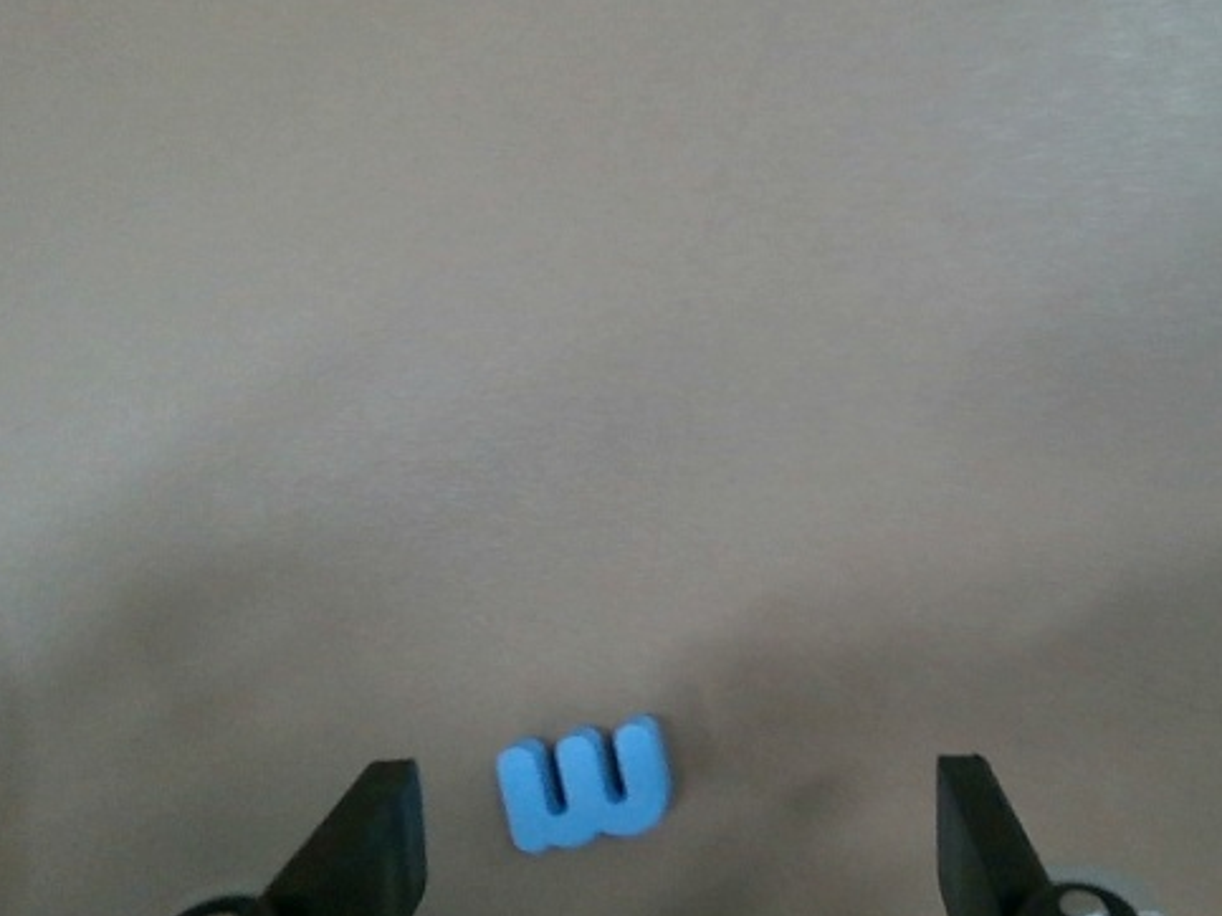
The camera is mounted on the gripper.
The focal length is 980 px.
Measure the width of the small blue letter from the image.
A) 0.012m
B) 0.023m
B
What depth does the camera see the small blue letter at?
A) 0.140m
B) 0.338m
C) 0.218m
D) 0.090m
C
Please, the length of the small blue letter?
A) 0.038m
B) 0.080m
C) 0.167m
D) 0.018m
A
